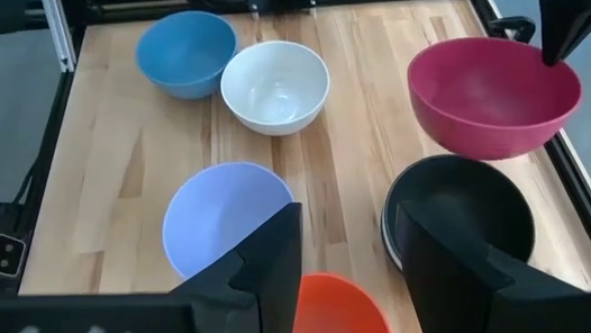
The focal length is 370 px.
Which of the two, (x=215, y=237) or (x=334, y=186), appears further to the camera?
(x=334, y=186)

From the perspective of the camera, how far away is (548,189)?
487 millimetres

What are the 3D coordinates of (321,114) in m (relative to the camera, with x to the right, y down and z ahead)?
(0.042, -0.082, 0.566)

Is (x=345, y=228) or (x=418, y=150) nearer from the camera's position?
(x=345, y=228)

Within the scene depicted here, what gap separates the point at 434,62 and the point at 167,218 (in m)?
0.330

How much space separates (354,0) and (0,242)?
653mm

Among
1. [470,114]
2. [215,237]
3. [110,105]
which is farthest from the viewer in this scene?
[110,105]

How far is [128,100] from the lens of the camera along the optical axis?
1.952ft

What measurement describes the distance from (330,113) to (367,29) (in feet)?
0.663

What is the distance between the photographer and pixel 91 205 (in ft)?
1.671

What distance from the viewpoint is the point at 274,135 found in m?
0.551

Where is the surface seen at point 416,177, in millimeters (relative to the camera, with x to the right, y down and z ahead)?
(158, 14, 465)

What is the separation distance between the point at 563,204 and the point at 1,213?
73.3cm

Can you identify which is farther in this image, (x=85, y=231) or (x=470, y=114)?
(x=85, y=231)

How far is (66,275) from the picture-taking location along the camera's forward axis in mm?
466

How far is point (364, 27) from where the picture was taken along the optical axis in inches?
25.79

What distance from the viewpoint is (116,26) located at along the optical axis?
2.224ft

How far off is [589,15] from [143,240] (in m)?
0.523

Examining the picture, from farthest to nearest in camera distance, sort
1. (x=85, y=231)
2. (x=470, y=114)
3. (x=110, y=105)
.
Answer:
(x=110, y=105), (x=85, y=231), (x=470, y=114)

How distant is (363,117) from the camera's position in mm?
559

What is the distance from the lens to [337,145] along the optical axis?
53.8cm

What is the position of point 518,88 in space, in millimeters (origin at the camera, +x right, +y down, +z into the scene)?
(223, -78, 346)

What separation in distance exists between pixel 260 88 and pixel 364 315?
1.150 feet
